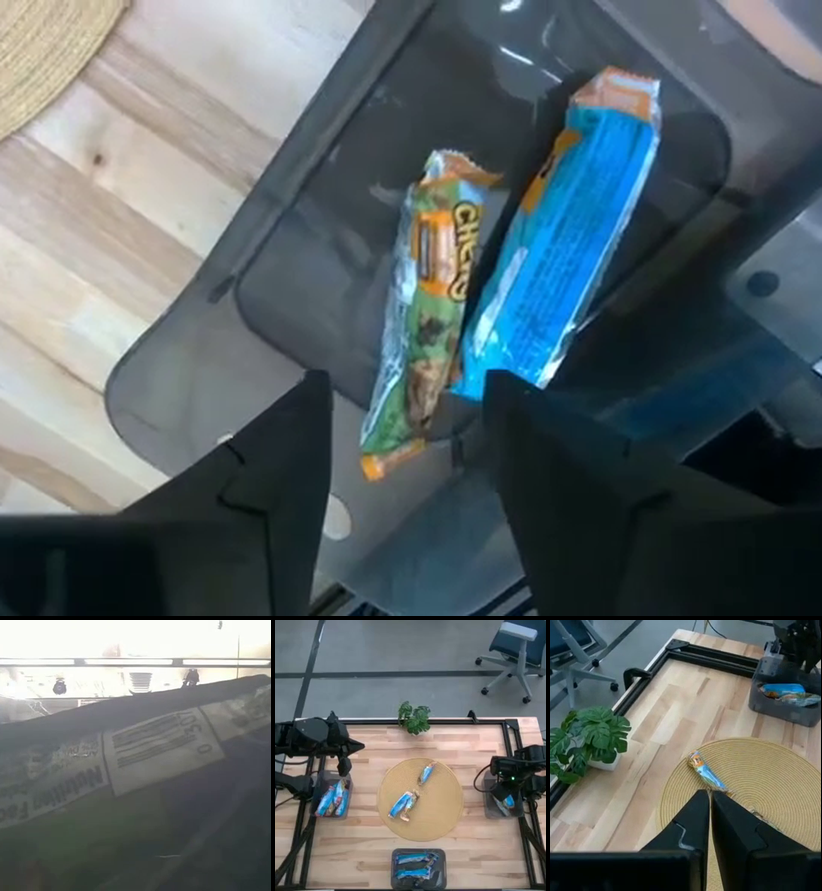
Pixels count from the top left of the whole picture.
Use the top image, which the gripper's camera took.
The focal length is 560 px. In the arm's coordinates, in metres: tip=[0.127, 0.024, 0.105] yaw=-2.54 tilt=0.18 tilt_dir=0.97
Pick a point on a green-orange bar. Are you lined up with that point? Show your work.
Green-orange bar: pixel (422, 325)
Going straight down, the gripper lands at: (440, 261)
Gap right in the picture ≈ -0.005 m
Gap up in the picture ≈ -0.025 m
Picture right, in the arm's axes = (cos(yaw), sin(yaw)) = (cos(-2.54), sin(-2.54)) = (-0.824, -0.566)
Picture up, in the arm's axes = (-sin(yaw), cos(yaw)) = (0.566, -0.824)
Move = gap right × picture right + gap up × picture up = -0.005 × (-0.824, -0.566) + (-0.025) × (0.566, -0.824) = (-0.010, 0.023) m
Target = tip + move = (0.127, 0.024) + (-0.010, 0.023) = (0.117, 0.047) m
Distance to move = √((-0.010)² + 0.023²) = 0.025 m
Lined up (within 0.02 m)? 0.025 ≥ 0.02, so no
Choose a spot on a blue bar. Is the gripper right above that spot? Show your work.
Blue bar: pixel (559, 242)
Going straight down, the gripper lands at: (440, 261)
Gap right in the picture ≈ 0.037 m
Gap up in the picture ≈ 0.008 m
Picture right, in the arm's axes = (cos(yaw), sin(yaw)) = (cos(-2.54), sin(-2.54)) = (-0.824, -0.566)
Picture up, in the arm's axes = (-sin(yaw), cos(yaw)) = (0.566, -0.824)
Move = gap right × picture right + gap up × picture up = 0.037 × (-0.824, -0.566) + 0.008 × (0.566, -0.824) = (-0.026, -0.028) m
Target = tip + move = (0.127, 0.024) + (-0.026, -0.028) = (0.101, -0.004) m
Distance to move = √((-0.026)² + (-0.028)²) = 0.038 m
Lined up (within 0.02 m)? 0.038 ≥ 0.02, so no
